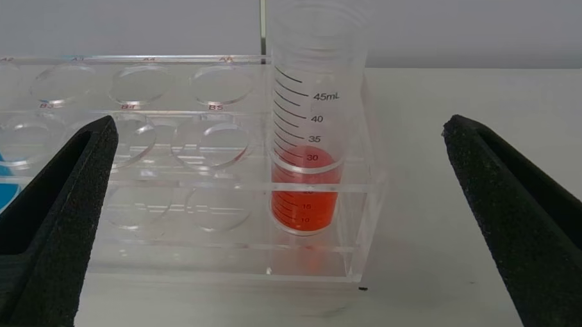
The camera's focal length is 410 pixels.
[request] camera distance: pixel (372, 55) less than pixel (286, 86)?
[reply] no
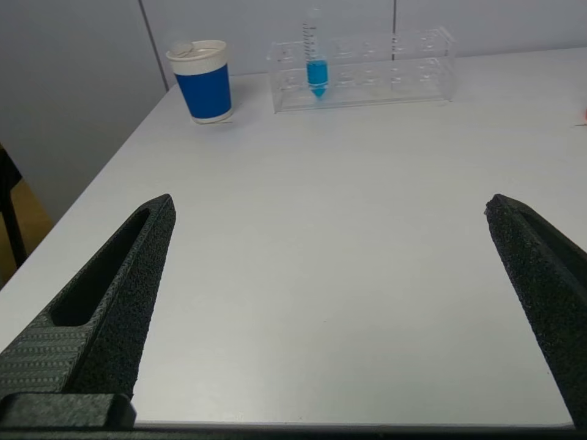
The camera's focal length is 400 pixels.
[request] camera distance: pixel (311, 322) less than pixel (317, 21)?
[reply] yes
